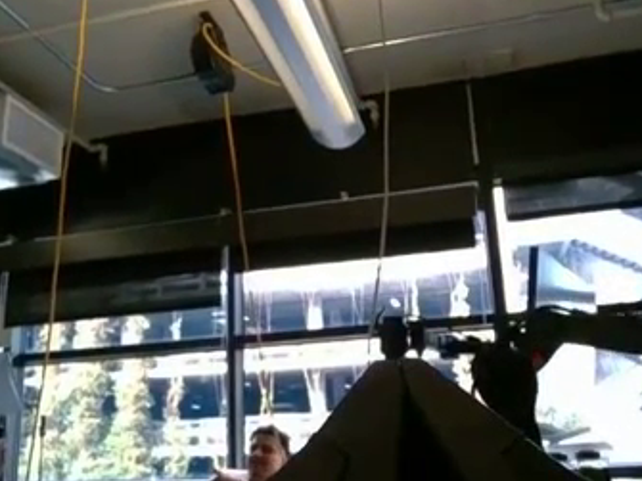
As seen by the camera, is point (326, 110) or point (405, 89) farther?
point (405, 89)

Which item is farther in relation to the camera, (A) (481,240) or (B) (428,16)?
(A) (481,240)

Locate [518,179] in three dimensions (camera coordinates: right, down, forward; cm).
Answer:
(99.0, -30.3, 310.3)

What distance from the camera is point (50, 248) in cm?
348.3

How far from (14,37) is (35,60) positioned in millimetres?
151

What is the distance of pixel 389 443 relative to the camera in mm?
72

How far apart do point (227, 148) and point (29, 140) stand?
0.986 meters

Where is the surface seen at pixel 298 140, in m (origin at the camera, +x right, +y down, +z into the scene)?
(-0.120, -0.528, 3.381)

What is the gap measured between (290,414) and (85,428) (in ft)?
3.691

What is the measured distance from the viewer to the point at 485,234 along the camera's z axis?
3136 mm

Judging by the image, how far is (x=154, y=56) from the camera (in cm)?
300.5

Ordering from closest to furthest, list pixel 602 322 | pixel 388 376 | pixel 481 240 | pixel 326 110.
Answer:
pixel 388 376 → pixel 602 322 → pixel 326 110 → pixel 481 240

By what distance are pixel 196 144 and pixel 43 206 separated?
953 millimetres

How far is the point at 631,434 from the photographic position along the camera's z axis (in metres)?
2.819

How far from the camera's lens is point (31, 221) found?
3574mm

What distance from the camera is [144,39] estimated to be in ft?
9.514

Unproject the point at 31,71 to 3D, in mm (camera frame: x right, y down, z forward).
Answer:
(-1375, -798, 3042)

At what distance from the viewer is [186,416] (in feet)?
10.608

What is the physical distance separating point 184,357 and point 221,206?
83.6 cm

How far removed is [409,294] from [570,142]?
3.609ft

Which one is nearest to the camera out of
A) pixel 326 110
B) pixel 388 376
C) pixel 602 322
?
pixel 388 376

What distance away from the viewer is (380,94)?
331.4 cm
